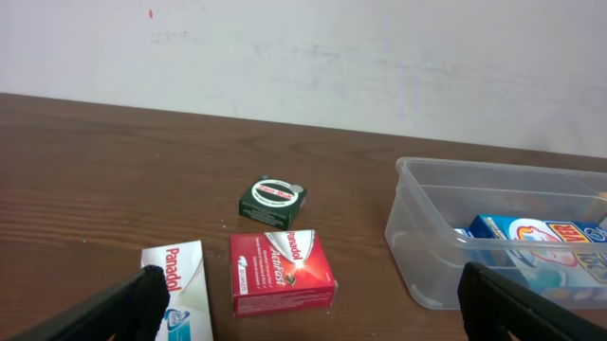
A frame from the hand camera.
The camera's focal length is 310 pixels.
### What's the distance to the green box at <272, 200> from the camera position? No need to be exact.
0.36 m

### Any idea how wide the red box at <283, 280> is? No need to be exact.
0.09 m

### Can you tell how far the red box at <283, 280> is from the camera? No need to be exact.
0.26 m

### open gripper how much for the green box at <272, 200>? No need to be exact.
0.07 m

